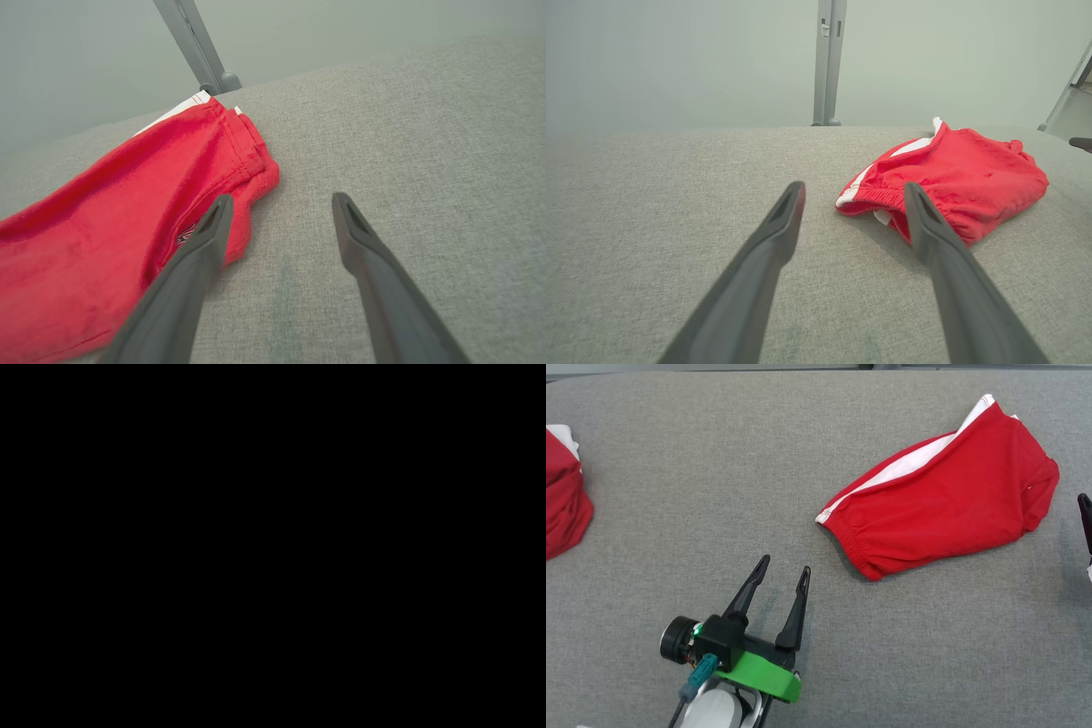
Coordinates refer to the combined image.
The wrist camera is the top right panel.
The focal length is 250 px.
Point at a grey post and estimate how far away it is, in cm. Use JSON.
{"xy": [826, 61], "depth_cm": 66.2}
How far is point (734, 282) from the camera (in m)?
0.062
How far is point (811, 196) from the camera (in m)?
0.253
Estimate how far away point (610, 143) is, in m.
0.298
